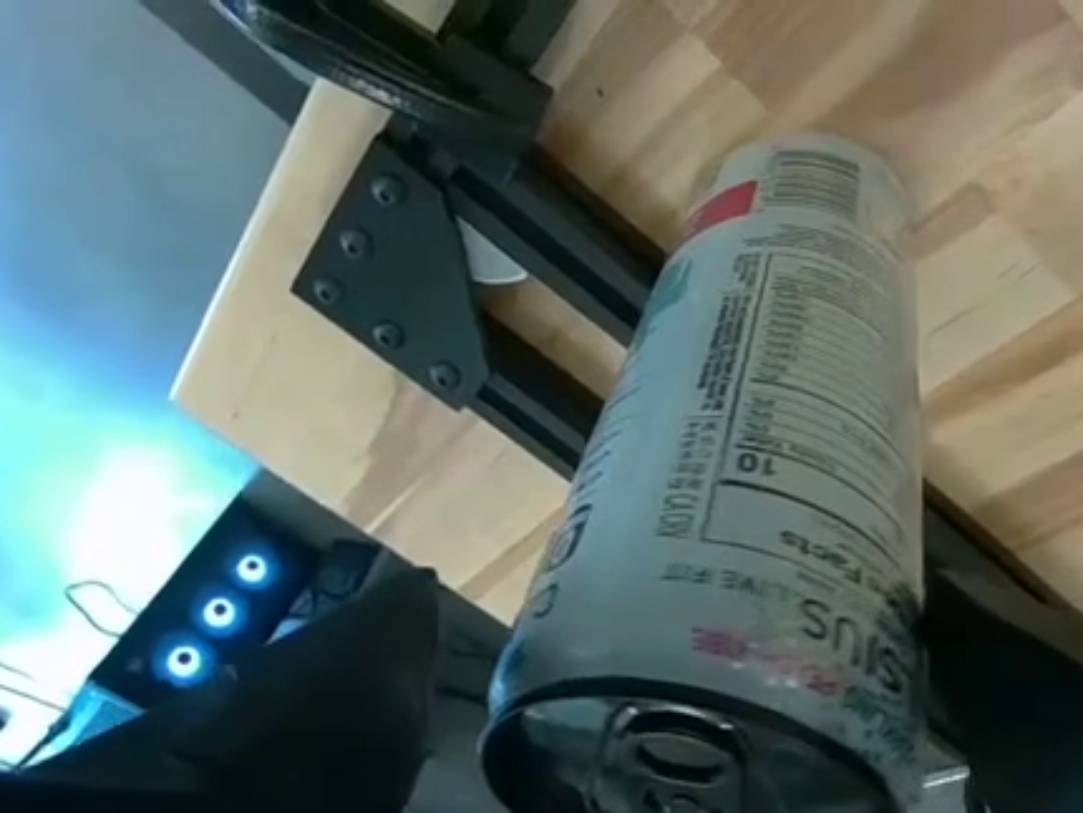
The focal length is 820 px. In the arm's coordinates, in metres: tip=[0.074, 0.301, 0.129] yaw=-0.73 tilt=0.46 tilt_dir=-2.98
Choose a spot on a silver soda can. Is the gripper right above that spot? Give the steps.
Silver soda can: pixel (769, 479)
Where the gripper would land: (686, 603)
Gap right in the picture ≈ 0.007 m
Gap up in the picture ≈ 0.013 m
Picture right, in the arm's axes = (cos(yaw), sin(yaw)) = (cos(-0.73), sin(-0.73)) = (0.745, -0.667)
Picture up, in the arm's axes = (-sin(yaw), cos(yaw)) = (0.667, 0.745)
Move = gap right × picture right + gap up × picture up = 0.007 × (0.745, -0.667) + 0.013 × (0.667, 0.745) = (0.014, 0.005) m
Target = tip + move = (0.074, 0.301) + (0.014, 0.005) = (0.088, 0.306) m
Distance to move = √(0.014² + 0.005²) = 0.015 m
Lined up (within 0.02 m)? 0.015 < 0.02, so yes
